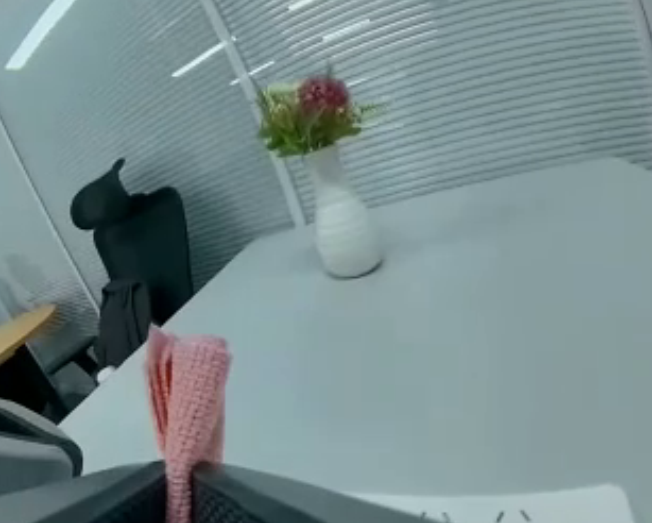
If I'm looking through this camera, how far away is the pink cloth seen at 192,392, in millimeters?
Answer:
92 mm.
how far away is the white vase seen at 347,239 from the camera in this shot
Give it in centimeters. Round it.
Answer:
52 cm.
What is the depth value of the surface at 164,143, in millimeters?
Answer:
980 mm.
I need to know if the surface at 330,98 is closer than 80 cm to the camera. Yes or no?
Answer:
Yes.
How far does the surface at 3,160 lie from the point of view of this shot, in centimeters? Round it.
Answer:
103 cm.
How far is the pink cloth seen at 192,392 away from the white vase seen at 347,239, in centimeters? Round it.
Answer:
44 cm.
